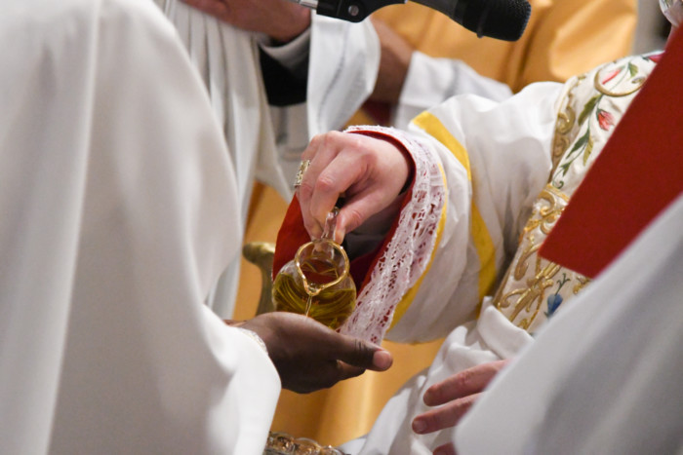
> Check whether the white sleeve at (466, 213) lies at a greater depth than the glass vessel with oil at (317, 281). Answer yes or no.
yes
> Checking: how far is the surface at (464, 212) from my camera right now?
roughly 53.4 in
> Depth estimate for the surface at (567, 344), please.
roughly 34.3 in
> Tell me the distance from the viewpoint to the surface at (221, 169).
roughly 36.3 in
